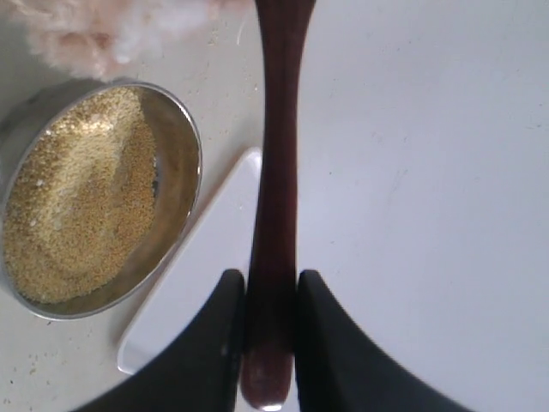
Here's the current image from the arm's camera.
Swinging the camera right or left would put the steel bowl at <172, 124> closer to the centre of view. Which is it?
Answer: Left.
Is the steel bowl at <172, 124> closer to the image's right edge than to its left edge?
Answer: No.
